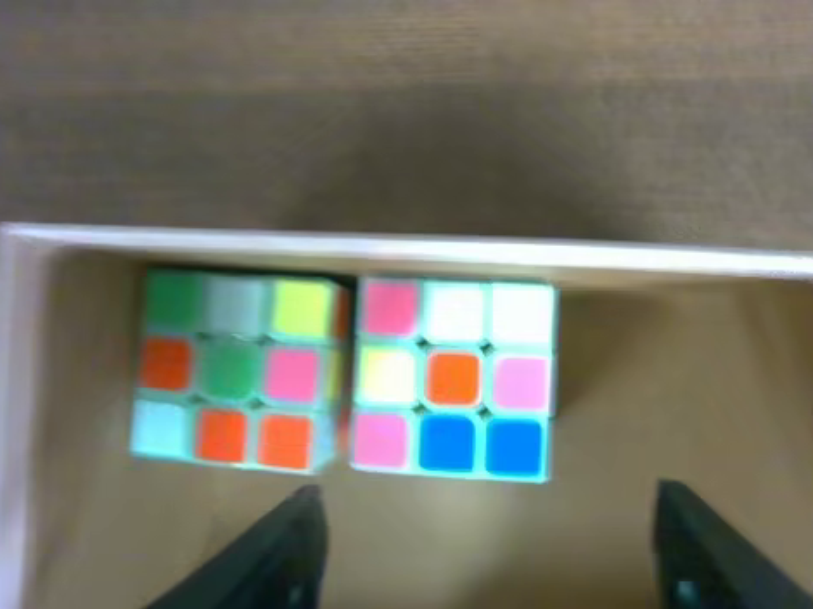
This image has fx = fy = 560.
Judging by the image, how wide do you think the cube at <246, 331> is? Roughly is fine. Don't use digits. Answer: six centimetres
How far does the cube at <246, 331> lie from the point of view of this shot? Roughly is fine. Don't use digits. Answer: sixteen centimetres
